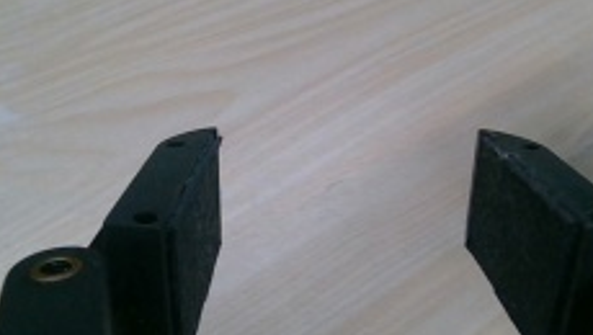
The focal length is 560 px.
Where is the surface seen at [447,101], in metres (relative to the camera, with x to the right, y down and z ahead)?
(0.067, -0.029, 0.248)

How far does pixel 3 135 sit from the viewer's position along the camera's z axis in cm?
21.2

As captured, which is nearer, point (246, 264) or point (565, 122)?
point (246, 264)

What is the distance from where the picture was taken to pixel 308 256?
0.644ft

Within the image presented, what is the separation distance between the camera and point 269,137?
22.5cm

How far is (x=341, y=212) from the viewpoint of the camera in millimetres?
208

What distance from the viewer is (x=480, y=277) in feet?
0.652

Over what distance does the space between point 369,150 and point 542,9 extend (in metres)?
0.146

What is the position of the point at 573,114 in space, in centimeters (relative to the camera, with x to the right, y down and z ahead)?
(12.7, -2.4, 25.3)

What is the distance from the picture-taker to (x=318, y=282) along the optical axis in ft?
0.627

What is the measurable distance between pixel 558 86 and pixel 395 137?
0.301 ft

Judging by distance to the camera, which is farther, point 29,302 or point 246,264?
point 246,264

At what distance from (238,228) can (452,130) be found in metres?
0.103

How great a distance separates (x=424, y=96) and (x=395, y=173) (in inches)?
1.84

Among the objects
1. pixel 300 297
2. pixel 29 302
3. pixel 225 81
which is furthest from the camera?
pixel 225 81

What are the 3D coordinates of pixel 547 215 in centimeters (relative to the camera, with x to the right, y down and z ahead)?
(3.8, 0.7, 8.3)

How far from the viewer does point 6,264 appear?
18.3 centimetres

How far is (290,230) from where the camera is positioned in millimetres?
202

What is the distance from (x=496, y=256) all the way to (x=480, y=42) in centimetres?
19.9

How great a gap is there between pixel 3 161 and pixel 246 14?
125mm

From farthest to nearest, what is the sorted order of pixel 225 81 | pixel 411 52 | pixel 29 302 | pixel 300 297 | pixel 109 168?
1. pixel 411 52
2. pixel 225 81
3. pixel 109 168
4. pixel 300 297
5. pixel 29 302

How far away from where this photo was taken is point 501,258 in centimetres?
9.8

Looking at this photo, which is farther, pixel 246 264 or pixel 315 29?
pixel 315 29
